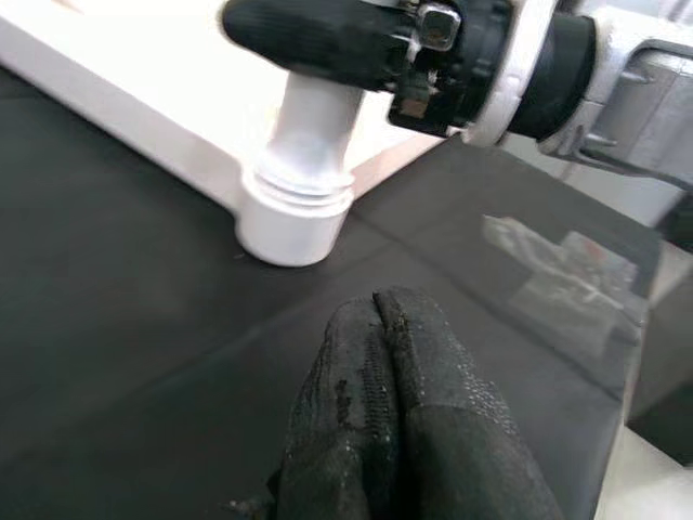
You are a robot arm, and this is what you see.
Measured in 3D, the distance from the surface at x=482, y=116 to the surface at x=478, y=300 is 6.2 inches.
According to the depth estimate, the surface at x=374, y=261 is 10.3 inches from the camera.
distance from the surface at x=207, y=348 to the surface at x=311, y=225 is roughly 3.2 inches
